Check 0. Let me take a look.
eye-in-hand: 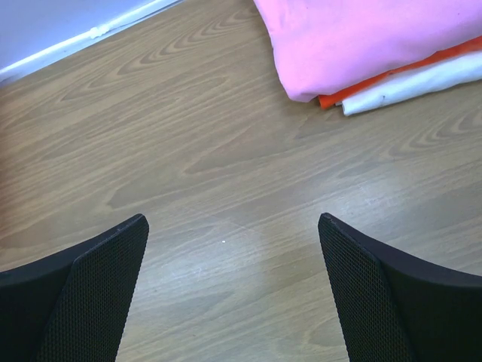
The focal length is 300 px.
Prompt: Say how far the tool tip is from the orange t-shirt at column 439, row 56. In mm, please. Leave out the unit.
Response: 266

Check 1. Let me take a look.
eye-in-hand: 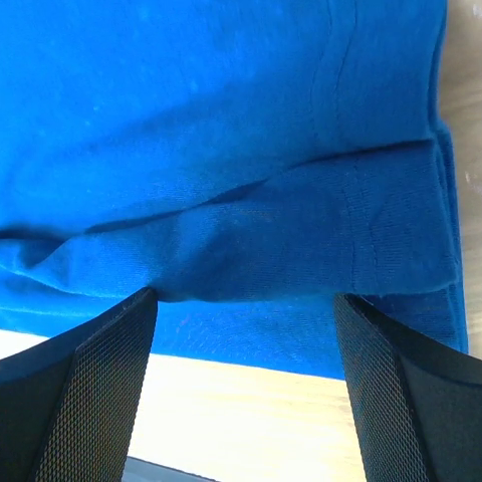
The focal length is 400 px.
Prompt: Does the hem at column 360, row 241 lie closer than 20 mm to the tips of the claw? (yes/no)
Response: no

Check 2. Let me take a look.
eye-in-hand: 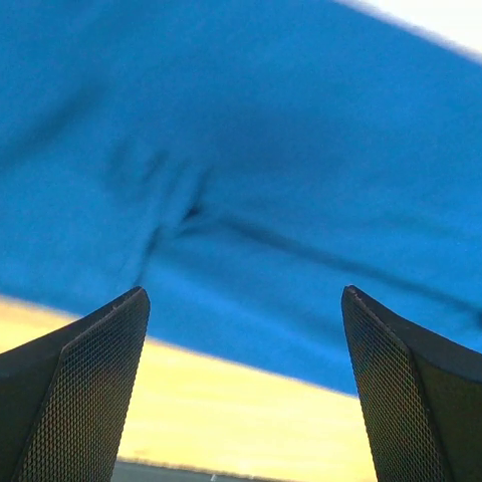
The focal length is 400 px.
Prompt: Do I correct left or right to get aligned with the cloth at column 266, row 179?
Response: right

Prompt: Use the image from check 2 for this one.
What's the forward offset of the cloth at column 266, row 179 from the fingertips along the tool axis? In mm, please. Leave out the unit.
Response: 68

